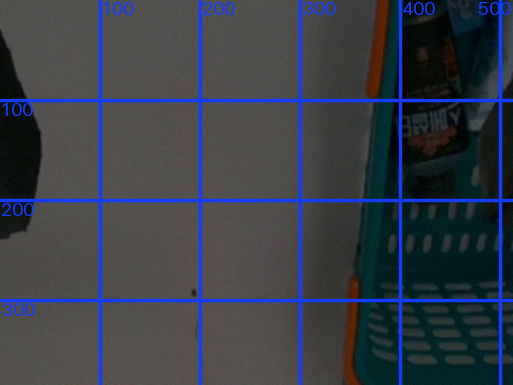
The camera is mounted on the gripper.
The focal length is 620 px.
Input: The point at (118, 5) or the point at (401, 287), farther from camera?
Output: Farther: the point at (401, 287)
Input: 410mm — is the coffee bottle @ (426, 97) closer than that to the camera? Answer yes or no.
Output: no
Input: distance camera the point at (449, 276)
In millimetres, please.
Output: Estimated at 646mm.
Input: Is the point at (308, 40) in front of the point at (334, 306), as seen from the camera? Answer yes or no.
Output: yes
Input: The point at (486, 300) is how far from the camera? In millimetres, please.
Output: Close to 611mm.
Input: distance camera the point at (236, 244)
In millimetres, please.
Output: 481mm or so.
